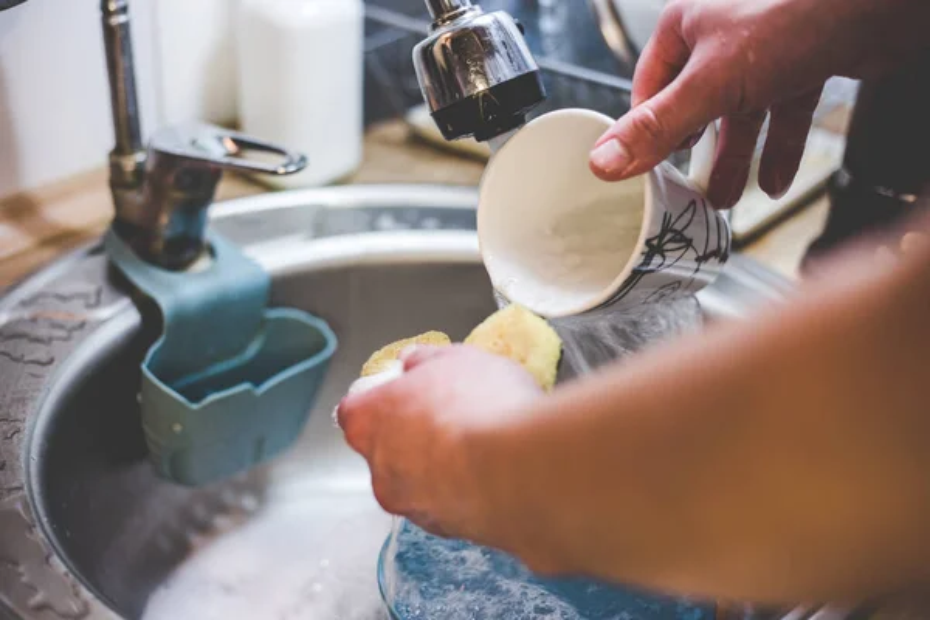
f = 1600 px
camera range to the yellow sponge at pixel <521, 341> (meters): 0.620
camera range to the point at <42, 19> (meters): 0.926
camera range to the blue plastic sponge holder at pixel <223, 365> (meters): 0.886
camera range to the point at <498, 459> (meters): 0.533
camera range to the white ceramic mug (meters): 0.733
camera range to the mug rim at pixel <636, 248> (meters): 0.668
